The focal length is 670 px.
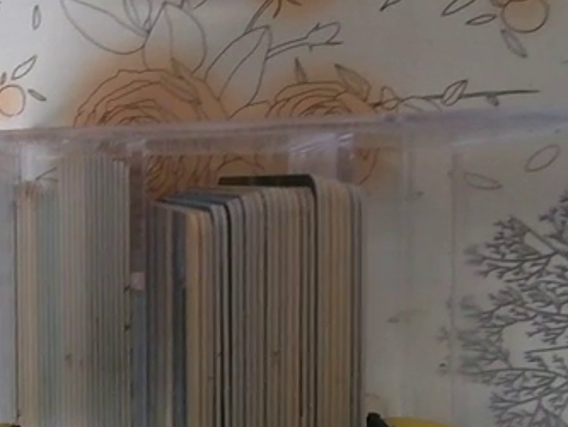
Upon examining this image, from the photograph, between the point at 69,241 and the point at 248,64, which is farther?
the point at 248,64

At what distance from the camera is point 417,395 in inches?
5.98

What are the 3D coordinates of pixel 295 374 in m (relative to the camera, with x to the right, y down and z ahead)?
(0.001, 0.023, 0.095)

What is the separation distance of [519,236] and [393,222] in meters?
0.026

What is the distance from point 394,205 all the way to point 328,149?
19mm

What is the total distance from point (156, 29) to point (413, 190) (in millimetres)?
70

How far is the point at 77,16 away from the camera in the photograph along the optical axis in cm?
15.7

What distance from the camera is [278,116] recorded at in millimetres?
152

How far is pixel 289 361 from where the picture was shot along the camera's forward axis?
0.095m

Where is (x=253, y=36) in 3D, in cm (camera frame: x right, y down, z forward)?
(-0.7, -4.0, 15.2)

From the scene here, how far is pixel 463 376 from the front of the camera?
15.1 centimetres

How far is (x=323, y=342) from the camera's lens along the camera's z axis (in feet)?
0.317

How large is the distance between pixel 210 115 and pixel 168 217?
64mm

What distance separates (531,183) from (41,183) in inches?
3.95

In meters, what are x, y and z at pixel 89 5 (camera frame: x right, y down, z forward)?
(-0.047, -0.051, 0.156)

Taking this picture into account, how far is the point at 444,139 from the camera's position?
14.9 cm

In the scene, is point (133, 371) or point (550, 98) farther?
point (550, 98)

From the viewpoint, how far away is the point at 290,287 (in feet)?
0.310

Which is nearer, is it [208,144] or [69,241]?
[69,241]

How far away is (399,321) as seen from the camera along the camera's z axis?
0.497 feet

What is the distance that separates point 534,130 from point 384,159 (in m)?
0.031
